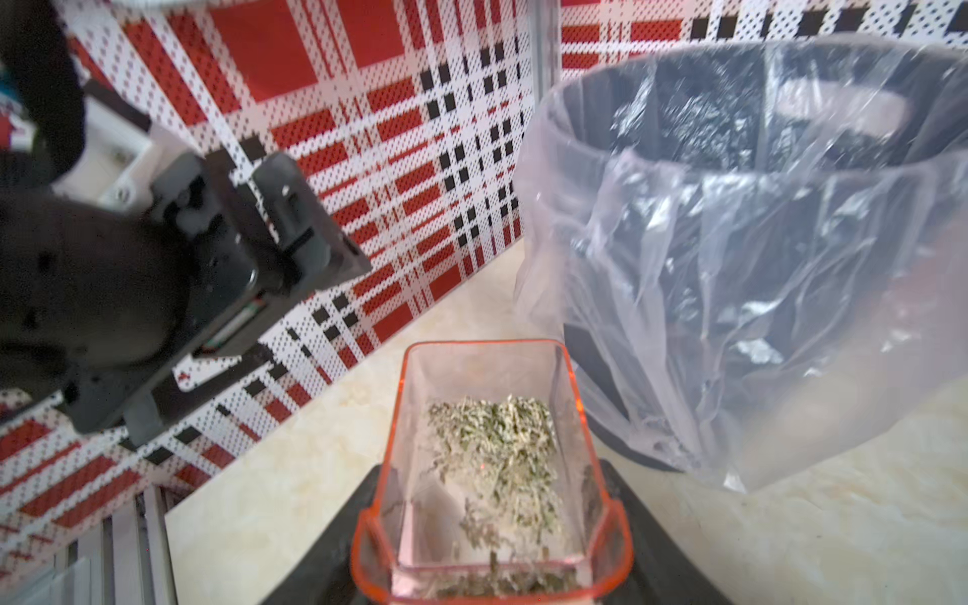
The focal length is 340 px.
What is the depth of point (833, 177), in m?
0.122
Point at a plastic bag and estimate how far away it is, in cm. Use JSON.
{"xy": [732, 208], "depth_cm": 13.6}
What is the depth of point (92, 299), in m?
0.108
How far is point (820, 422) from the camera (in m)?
0.179
